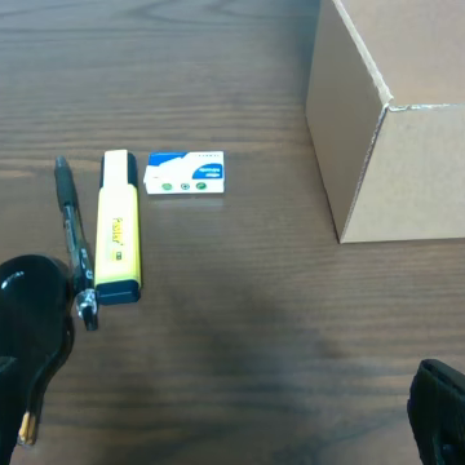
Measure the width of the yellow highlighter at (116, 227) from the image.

2.5 centimeters

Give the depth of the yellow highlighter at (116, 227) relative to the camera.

25.2 centimeters

